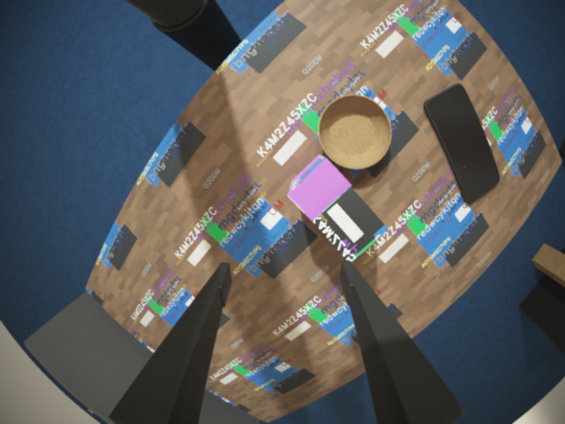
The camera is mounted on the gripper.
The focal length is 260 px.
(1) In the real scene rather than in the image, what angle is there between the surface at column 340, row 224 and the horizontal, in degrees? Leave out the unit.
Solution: 16
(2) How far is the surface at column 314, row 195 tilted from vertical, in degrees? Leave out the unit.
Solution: 90
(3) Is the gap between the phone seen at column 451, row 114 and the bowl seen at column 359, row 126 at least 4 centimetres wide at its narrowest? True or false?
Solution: true
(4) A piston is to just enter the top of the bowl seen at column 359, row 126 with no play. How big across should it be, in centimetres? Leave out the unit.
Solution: 8
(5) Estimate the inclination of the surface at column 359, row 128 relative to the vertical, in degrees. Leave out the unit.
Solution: 90
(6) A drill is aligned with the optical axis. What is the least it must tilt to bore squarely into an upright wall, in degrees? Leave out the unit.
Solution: 75
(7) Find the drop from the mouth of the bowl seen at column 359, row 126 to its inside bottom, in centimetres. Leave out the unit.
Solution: 2
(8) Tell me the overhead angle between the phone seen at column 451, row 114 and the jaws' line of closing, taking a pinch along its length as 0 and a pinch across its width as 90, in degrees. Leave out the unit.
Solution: 58
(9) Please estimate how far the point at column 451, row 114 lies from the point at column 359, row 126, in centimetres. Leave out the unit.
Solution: 13
